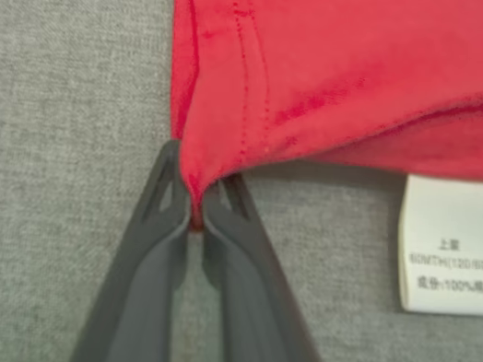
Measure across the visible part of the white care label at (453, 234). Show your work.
True size ≈ 3.3 cm
Opposite edges: (446, 313), (458, 180)
Size in the image = √((458 - 446)² + (313 - 180)²) = 134 px
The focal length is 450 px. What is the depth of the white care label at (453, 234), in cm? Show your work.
Depth = focal length × true size / size in the image = 450 × 3.3 / 134 = 11.1 cm
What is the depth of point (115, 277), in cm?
7.1
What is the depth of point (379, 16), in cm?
13.7
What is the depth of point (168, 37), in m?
0.127
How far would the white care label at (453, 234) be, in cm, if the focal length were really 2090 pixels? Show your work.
Depth = focal length × true size / size in the image = 2090 × 3.3 / 134 = 51.5 cm
